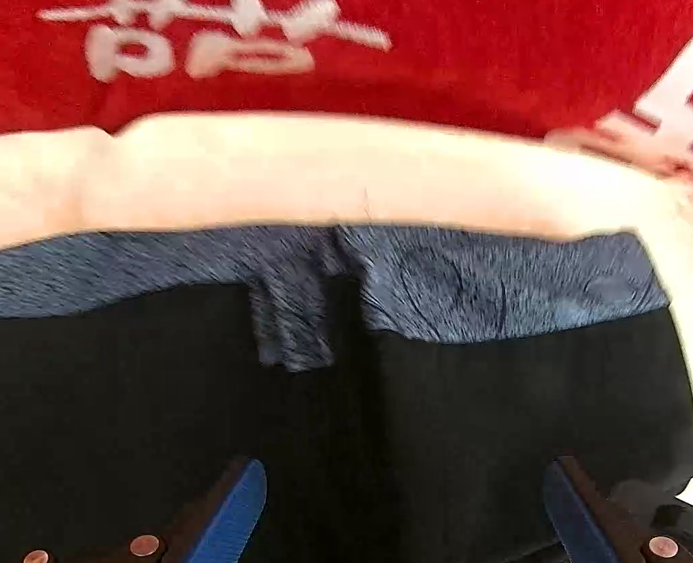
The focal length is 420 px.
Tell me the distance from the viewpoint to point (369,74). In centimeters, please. Around 22.4 centimeters
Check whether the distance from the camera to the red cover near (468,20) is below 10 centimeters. No
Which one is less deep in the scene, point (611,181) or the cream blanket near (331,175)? The cream blanket near (331,175)
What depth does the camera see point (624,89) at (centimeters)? Around 23.7 centimeters
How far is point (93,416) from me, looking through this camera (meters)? Around 0.153 meters
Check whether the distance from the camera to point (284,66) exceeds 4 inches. Yes
